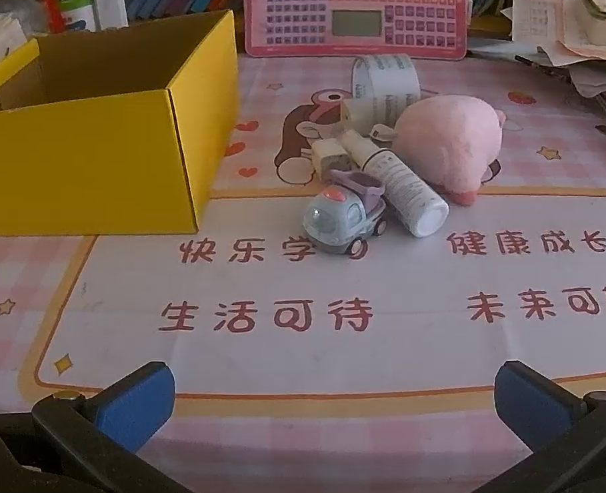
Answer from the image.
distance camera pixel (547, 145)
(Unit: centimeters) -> That's 46.5 centimeters.
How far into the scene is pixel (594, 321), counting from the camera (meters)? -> That's 0.287 meters.
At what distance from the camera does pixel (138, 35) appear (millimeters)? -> About 472 millimeters from the camera.
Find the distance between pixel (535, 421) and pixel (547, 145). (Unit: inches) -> roughly 17.3 inches
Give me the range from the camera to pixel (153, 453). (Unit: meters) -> 0.240 meters from the camera.
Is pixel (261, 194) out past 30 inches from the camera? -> No
